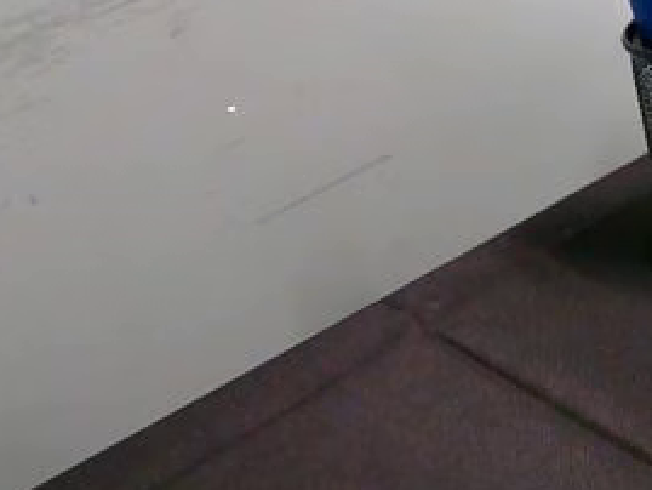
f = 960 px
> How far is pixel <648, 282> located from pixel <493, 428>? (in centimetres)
10.3 cm
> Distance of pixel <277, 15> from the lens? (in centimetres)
69.2 cm
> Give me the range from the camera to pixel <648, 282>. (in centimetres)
41.9 cm
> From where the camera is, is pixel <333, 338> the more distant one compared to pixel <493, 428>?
yes
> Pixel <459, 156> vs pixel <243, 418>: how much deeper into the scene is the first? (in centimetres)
36.9 cm
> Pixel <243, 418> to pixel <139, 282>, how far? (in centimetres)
30.9 cm
